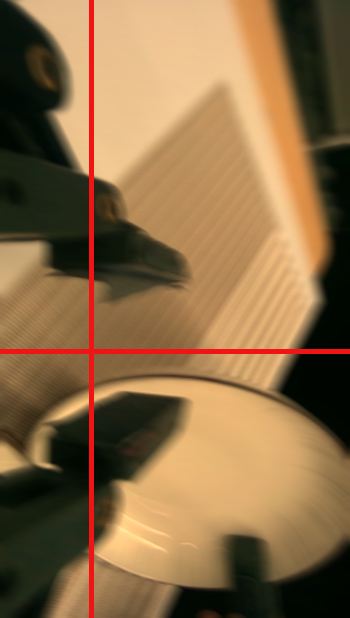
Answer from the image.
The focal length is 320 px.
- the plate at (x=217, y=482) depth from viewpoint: 22 centimetres.
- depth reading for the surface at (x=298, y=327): 41 centimetres.
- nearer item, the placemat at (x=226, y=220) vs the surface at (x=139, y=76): The surface at (x=139, y=76).
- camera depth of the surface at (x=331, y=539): 18 centimetres.
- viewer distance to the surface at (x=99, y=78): 18 centimetres.
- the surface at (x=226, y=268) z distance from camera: 29 centimetres.
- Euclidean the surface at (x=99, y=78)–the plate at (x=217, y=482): 27 centimetres.
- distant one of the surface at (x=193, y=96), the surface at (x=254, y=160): The surface at (x=254, y=160).
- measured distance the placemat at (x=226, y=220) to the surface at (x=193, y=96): 10 centimetres.
